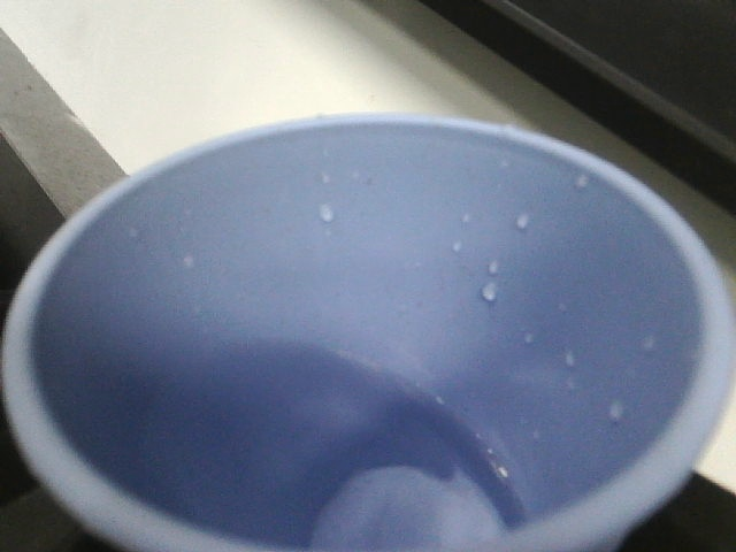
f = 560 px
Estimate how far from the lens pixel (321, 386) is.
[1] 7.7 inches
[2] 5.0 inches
2
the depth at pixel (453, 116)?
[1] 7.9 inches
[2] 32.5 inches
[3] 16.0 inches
3
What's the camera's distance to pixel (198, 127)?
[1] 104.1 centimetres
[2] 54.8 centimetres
2
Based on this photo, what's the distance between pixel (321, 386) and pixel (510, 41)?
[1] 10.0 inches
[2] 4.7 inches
1
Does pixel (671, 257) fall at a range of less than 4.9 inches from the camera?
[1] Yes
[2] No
1
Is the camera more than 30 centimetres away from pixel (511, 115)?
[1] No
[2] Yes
2
